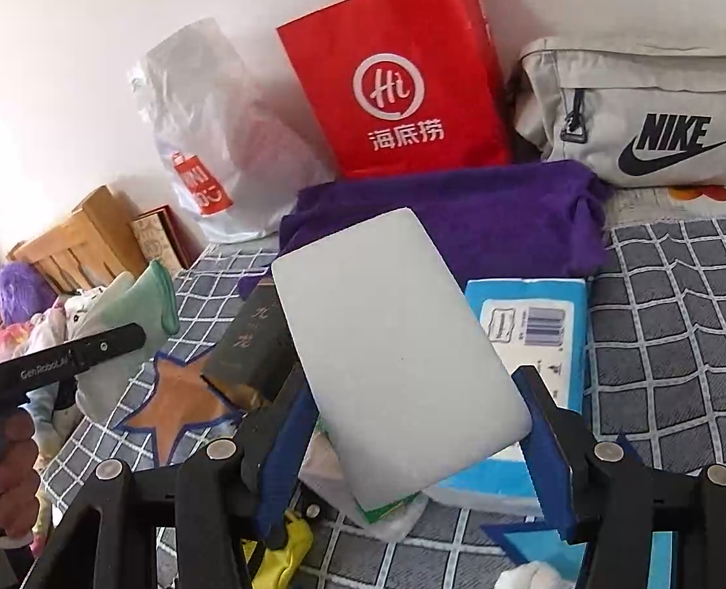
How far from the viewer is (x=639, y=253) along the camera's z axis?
30.9 centimetres

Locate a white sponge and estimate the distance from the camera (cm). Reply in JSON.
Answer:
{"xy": [395, 348], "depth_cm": 10.5}

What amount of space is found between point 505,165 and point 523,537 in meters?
0.40

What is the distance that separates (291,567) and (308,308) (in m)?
0.20

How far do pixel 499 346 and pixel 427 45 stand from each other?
0.33 m

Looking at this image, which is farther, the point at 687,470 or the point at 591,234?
the point at 591,234

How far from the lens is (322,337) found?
109 mm

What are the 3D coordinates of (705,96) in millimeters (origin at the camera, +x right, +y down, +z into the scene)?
(359, -210, 270)

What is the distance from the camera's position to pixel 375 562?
0.22m

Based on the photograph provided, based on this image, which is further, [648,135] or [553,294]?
[648,135]

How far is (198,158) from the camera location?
473 mm

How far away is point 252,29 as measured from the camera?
1.692ft

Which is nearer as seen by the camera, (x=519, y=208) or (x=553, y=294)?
(x=553, y=294)

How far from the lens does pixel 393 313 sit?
0.357ft

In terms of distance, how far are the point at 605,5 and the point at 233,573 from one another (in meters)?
0.60

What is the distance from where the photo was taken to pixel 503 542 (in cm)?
20.2

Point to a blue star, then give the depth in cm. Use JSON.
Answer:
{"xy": [537, 543], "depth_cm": 19.3}

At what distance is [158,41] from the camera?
0.57 m

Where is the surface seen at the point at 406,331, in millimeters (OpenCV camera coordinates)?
(12, 10, 106)
